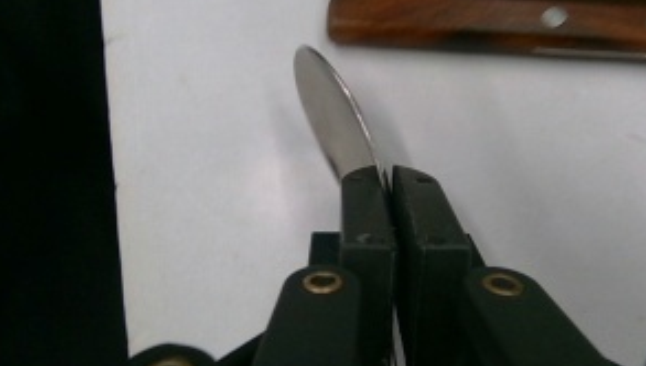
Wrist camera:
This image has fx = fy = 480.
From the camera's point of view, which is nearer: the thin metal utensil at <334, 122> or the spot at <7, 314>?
The thin metal utensil at <334, 122>
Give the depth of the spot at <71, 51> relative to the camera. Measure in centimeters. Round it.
22 cm
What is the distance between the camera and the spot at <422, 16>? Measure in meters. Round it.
0.13 m
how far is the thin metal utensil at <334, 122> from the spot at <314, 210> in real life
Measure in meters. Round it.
0.02 m
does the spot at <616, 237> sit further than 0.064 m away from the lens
Yes
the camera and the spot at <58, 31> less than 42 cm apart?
Yes
